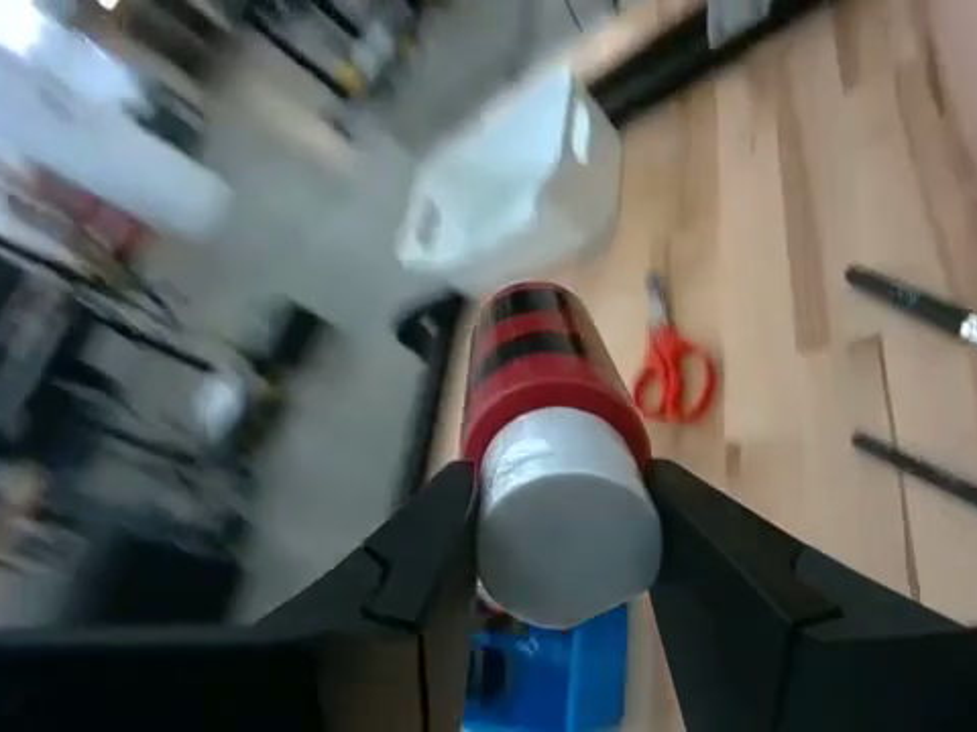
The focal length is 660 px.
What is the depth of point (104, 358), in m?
3.074
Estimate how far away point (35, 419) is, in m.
2.781
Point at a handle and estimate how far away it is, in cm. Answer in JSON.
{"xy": [896, 293], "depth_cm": 33.1}
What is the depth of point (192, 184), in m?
3.868
